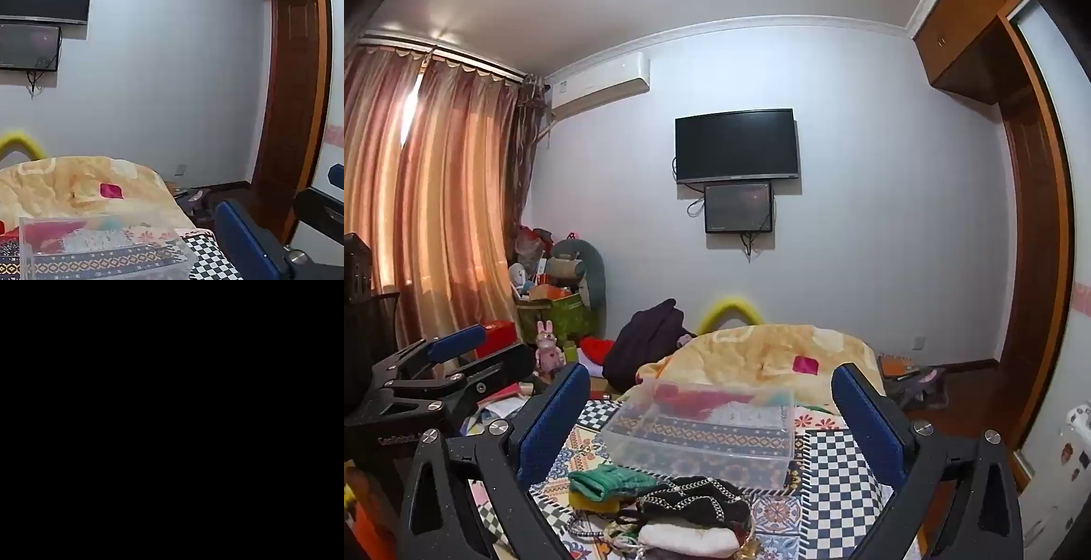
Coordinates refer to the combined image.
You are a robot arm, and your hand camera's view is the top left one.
The camera is separated from the spot at pixel (212, 119) by 7.3ft.
Of the patterned bedspread at (226, 273) and the spot at pixel (223, 105), the shallower in depth is the patterned bedspread at (226, 273).
From the camera's viewpoint, the farther of the spot at pixel (24, 263) and the spot at pixel (180, 105) is the spot at pixel (180, 105).
